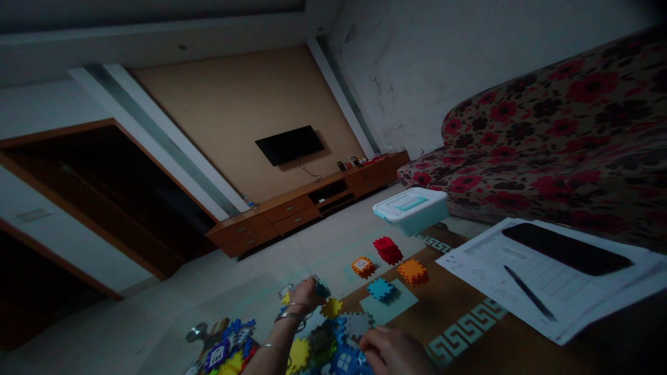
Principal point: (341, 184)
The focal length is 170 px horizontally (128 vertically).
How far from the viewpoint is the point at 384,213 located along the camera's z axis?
608 mm

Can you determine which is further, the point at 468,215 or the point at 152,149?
the point at 152,149

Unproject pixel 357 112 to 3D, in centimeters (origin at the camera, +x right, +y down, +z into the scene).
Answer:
(22.1, -135.2, 234.7)

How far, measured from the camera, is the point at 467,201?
0.94 meters

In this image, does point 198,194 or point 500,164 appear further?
point 198,194

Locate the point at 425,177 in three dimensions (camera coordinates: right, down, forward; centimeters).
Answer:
(55.8, -5.9, 110.6)

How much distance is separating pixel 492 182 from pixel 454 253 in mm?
624

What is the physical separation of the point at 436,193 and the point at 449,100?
4.967 ft

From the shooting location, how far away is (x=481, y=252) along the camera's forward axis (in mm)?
430

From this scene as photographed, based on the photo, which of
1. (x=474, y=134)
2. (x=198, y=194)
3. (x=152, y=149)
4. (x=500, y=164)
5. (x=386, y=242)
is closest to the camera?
(x=386, y=242)

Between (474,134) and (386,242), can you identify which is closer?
(386,242)

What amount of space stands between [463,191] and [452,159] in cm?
44.8

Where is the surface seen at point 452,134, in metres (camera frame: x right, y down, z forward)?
(0.914, -0.553, 1.363)

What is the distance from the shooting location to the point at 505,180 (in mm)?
795

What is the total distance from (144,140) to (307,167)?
1618mm

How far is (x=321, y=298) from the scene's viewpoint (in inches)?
16.57

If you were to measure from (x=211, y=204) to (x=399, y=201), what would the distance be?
2300 mm

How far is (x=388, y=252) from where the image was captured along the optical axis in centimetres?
47.6

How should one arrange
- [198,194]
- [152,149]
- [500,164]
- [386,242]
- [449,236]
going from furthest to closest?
[198,194]
[152,149]
[500,164]
[449,236]
[386,242]

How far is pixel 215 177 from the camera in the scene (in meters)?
1.90

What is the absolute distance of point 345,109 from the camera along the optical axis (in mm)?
2253

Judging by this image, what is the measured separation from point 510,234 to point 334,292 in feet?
3.33

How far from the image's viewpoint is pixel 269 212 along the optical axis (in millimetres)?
1795
